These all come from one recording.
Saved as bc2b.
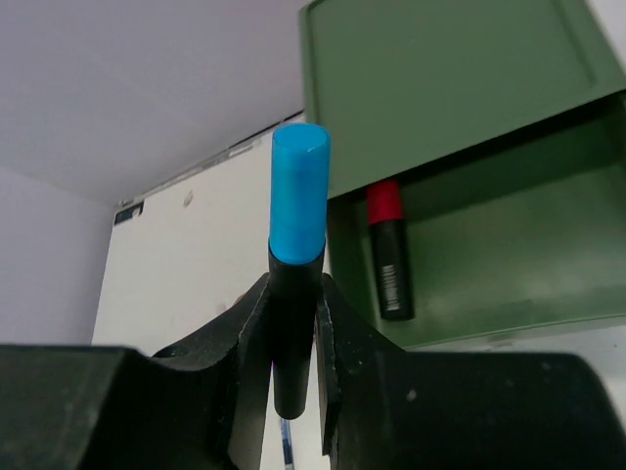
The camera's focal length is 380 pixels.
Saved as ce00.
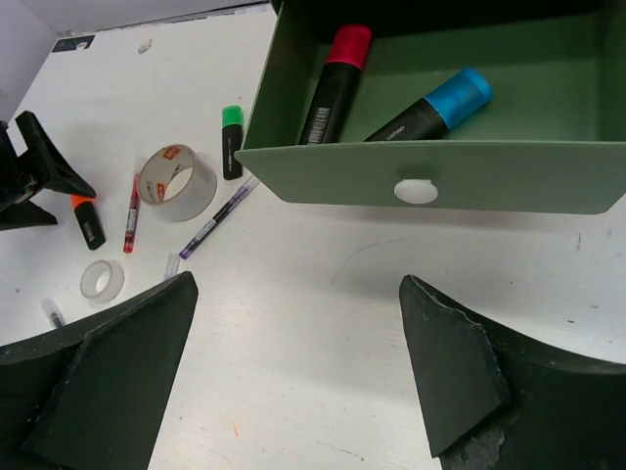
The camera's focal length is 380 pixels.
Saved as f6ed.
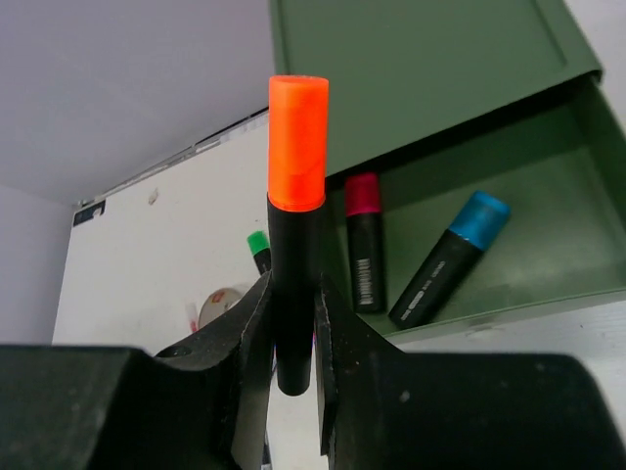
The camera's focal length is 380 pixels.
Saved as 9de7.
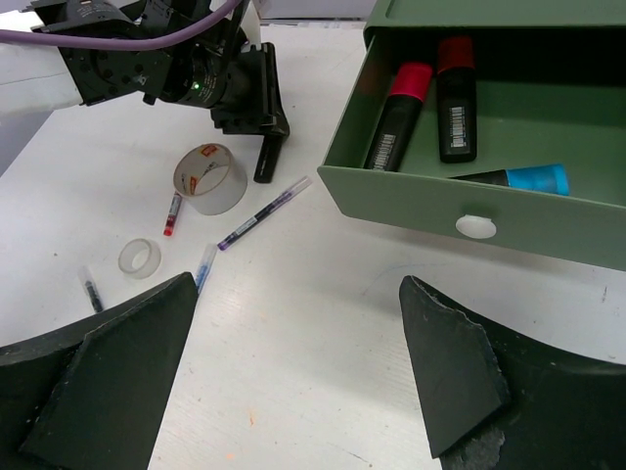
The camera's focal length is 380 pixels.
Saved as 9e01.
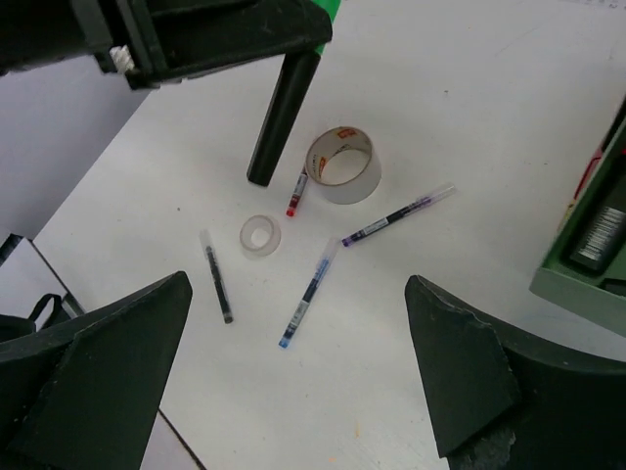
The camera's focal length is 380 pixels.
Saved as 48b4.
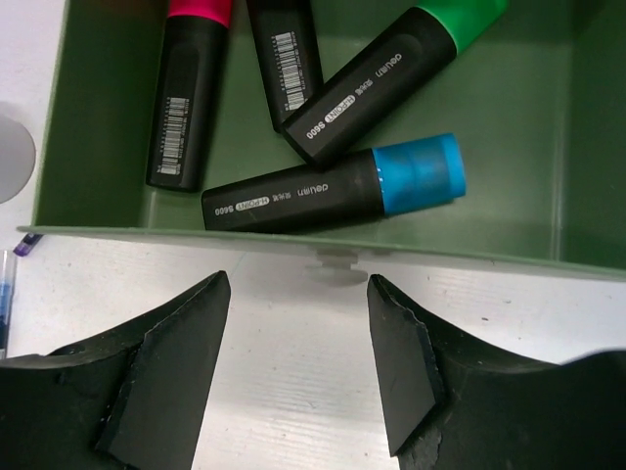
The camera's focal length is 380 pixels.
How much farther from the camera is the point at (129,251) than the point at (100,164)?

18.6 centimeters

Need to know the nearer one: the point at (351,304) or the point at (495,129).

the point at (495,129)

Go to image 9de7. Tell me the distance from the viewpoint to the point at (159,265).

49.4 centimeters

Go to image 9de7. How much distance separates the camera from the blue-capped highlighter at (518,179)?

22.9 centimeters

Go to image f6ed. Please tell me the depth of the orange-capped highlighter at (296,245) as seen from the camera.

10.8 centimeters

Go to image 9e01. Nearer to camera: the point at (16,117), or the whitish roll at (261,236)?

the whitish roll at (261,236)

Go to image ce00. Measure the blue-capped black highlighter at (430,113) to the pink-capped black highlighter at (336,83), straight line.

6.9 centimeters

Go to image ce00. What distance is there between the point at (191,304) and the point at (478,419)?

10.3 centimeters

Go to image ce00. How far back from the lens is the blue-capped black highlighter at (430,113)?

22.4 centimeters

